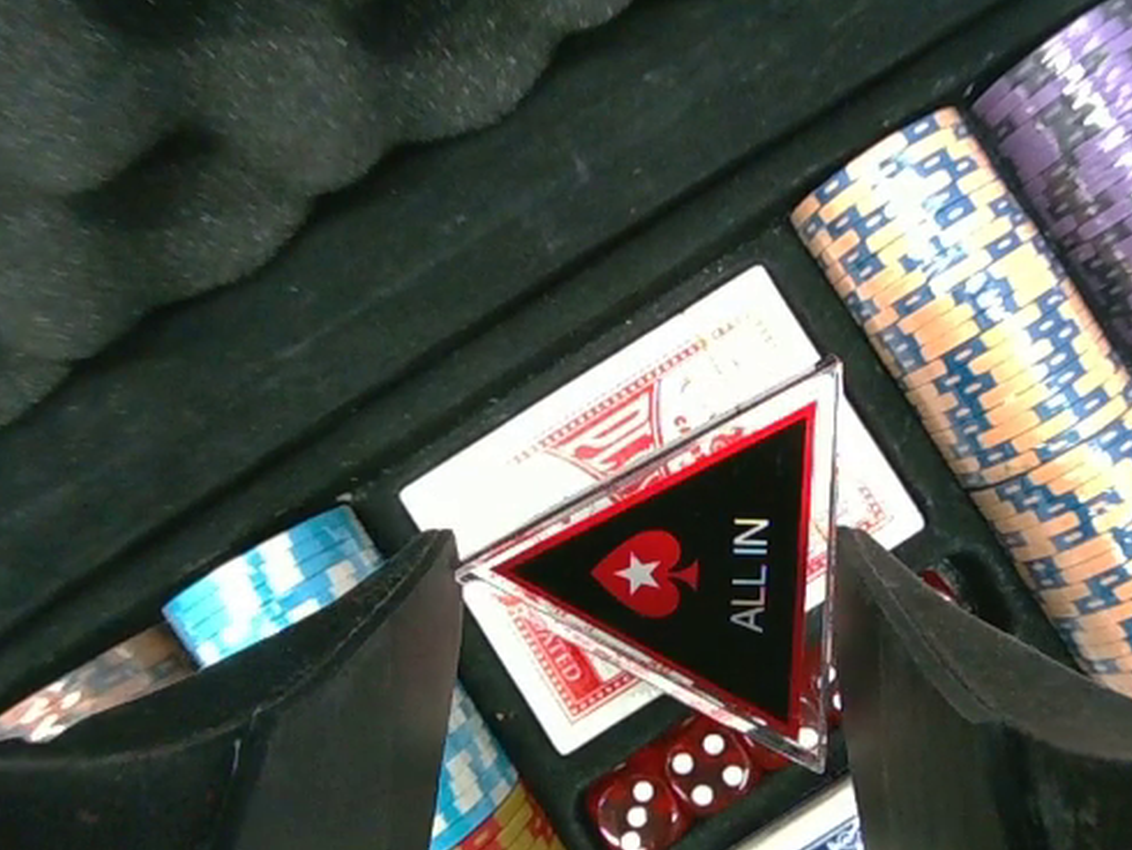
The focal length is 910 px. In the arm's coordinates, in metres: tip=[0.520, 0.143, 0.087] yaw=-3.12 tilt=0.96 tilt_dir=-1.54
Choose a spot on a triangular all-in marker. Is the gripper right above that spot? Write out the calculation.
Triangular all-in marker: at (689, 567)
Spot straight below the gripper: (650, 554)
Error right in the image: about 0.007 m
Error up in the image: about -0.002 m
Image right, in the arm's axes = (cos(yaw), sin(yaw)) = (cos(-3.12), sin(-3.12)) = (-1.000, -0.022)
Image up, in the arm's axes = (-sin(yaw), cos(yaw)) = (0.022, -1.000)
Move = error right * image right + error up * image up = 0.007 * (-1.000, -0.022) + (-0.002) * (0.022, -1.000) = (-0.007, 0.002) m
Goal = tip + move = (0.520, 0.143) + (-0.007, 0.002) = (0.513, 0.145) m
Length of the move = sqrt((-0.007)^2 + 0.002^2) = 0.007 m
Lined up (within 0.02 m)? 0.007 < 0.02, so yes
